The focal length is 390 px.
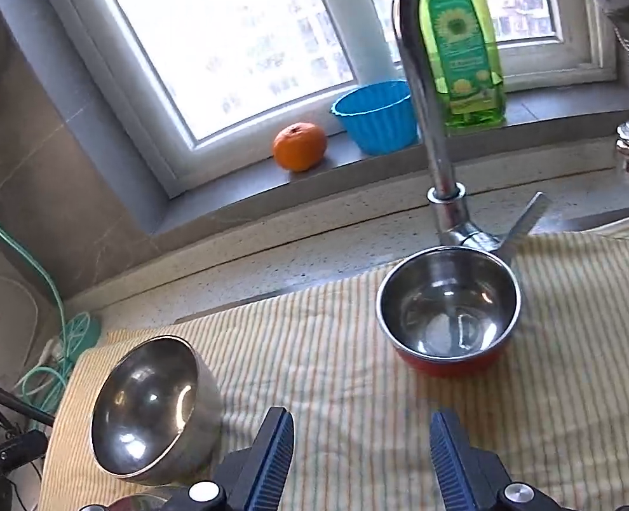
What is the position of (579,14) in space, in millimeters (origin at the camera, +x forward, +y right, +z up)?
(436, 400, 416)

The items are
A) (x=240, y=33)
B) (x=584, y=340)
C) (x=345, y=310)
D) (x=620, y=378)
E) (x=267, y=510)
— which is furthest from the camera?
(x=240, y=33)

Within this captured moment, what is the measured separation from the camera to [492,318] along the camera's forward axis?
288 millimetres

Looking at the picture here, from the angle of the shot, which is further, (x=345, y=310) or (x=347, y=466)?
(x=345, y=310)

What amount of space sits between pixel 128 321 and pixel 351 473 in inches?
19.87

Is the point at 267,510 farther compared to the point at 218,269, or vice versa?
the point at 218,269

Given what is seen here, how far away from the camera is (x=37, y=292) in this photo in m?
0.695

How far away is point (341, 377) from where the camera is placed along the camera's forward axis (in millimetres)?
333

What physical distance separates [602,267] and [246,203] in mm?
457

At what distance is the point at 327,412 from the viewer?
1.016ft

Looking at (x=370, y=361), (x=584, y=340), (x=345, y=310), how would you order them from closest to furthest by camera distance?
(x=584, y=340), (x=370, y=361), (x=345, y=310)

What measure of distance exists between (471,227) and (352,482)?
0.251 m

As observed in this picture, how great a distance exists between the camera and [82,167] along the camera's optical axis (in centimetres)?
51.2

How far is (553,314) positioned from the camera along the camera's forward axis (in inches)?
11.41

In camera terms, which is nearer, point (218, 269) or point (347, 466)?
point (347, 466)

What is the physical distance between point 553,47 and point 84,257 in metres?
0.881

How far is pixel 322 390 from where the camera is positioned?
12.99 inches

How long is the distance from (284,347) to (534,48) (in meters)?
0.590

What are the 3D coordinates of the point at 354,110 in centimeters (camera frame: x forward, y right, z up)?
(52.3, 5.1, 20.4)

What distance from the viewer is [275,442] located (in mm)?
95

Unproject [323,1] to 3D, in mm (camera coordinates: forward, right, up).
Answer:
(485, 0, 373)

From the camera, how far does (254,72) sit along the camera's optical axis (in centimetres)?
57.3
